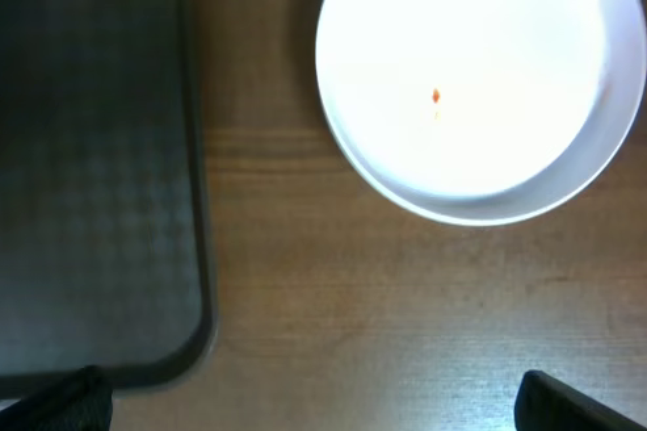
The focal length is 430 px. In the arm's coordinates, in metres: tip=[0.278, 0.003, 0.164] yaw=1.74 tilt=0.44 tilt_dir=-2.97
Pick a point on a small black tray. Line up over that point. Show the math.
Small black tray: at (54, 262)
Where the gripper would land: (312, 294)
Offset right in the image ≈ -0.165 m
Offset up in the image ≈ 0.019 m
Image right, in the arm's axes = (cos(yaw), sin(yaw)) = (cos(1.74), sin(1.74)) = (-0.168, 0.986)
Image up, in the arm's axes = (-sin(yaw), cos(yaw)) = (-0.986, -0.168)
Move = offset right × image right + offset up × image up = -0.165 × (-0.168, 0.986) + 0.019 × (-0.986, -0.168) = (0.009, -0.166) m
New position = tip + move = (0.278, 0.003) + (0.009, -0.166) = (0.287, -0.163) m
Distance to move = √(0.009² + (-0.166)²) = 0.166 m
Lined up before the move (within 0.02 m)? 0.166 ≥ 0.02, so no
